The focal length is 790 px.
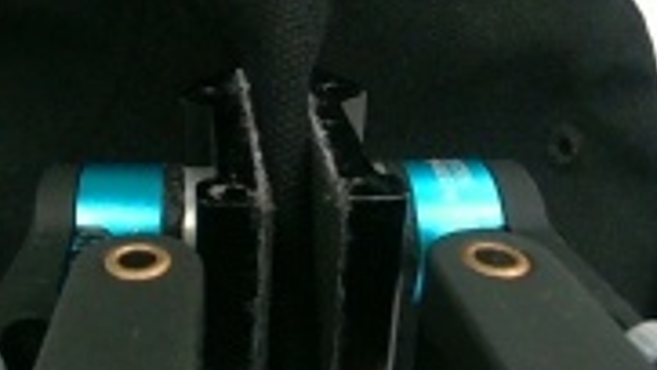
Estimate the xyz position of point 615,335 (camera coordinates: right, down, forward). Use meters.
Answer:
(0.022, 0.011, 0.067)

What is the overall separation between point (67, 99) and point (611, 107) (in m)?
0.10

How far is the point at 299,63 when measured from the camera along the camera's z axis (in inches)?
3.96

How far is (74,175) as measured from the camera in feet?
0.28

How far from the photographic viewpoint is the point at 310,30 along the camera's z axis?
10.3 cm

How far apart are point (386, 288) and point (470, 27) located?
61 millimetres

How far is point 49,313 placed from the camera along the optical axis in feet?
0.23

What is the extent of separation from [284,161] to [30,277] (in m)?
0.03

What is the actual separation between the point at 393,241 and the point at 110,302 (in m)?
0.03

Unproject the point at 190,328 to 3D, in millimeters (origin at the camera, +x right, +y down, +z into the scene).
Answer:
(-11, 11, 63)

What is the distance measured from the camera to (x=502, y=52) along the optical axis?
0.444 feet

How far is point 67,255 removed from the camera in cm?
7.8

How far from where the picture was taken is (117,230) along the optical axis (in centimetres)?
8.1

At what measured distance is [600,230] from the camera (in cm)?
14.7

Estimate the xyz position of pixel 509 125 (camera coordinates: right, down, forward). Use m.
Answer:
(0.030, -0.011, 0.141)

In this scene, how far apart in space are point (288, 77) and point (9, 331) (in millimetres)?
47

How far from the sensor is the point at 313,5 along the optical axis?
0.10 meters
